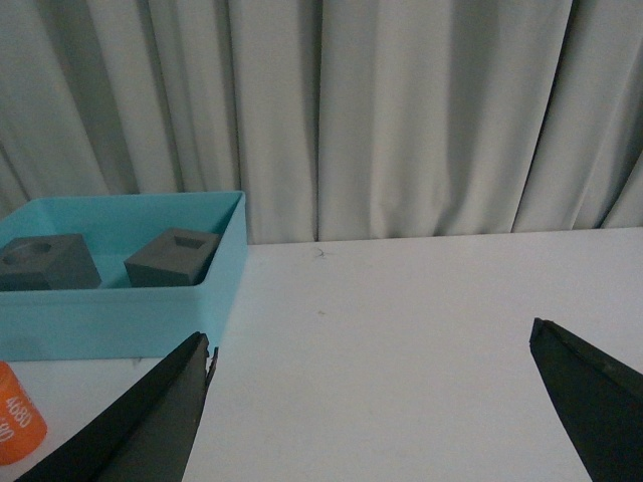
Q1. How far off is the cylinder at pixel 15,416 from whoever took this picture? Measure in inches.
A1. 13.1 in

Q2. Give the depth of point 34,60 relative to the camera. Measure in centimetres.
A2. 46.8 cm

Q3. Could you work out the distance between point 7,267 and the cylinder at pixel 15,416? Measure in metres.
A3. 0.204 m

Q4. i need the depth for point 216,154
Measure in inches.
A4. 20.9 in

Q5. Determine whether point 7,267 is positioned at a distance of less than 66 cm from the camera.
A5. yes

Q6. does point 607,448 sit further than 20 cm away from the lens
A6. no

